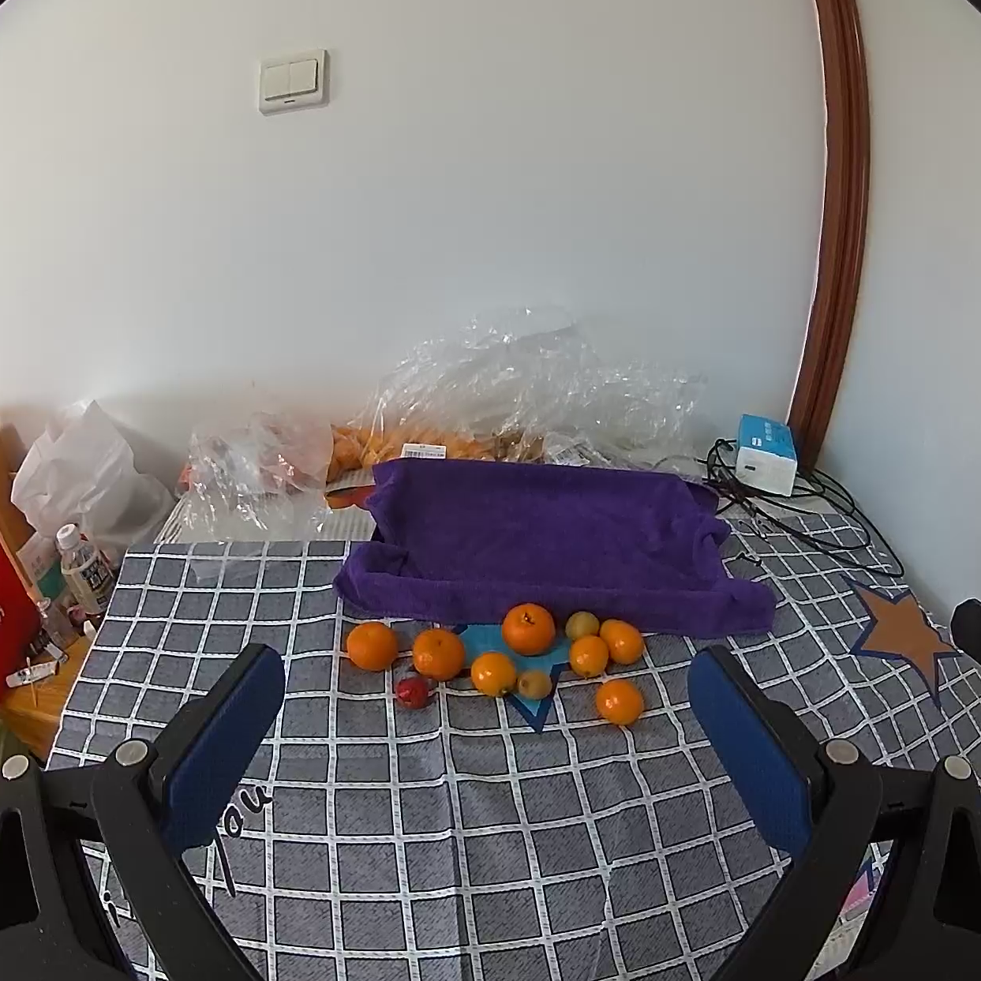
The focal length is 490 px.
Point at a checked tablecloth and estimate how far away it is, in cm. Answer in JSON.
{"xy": [496, 830], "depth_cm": 25.0}
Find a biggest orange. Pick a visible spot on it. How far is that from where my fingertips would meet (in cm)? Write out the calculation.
Where the fingertips would meet: at (486, 635), depth ~ 13.1 cm
Biggest orange: at (529, 629), depth ~ 36.0 cm
Ahead = object depth - fingertip depth = 36.0 - 13.1 = 22.9 cm
Right of the fingertips ~ 3.2 cm
Down from the fingertips ~ 5.6 cm
Distance = sqrt(ahead**2 + right**2 + down**2) = sqrt(22.9**2 + 3.2**2 + 5.6**2) = 23.8 cm
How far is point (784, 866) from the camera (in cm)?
21.0
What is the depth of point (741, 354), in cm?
65.6
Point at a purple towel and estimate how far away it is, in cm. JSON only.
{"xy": [543, 538], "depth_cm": 48.9}
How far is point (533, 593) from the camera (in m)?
0.38
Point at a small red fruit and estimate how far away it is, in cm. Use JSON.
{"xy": [413, 692], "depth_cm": 32.3}
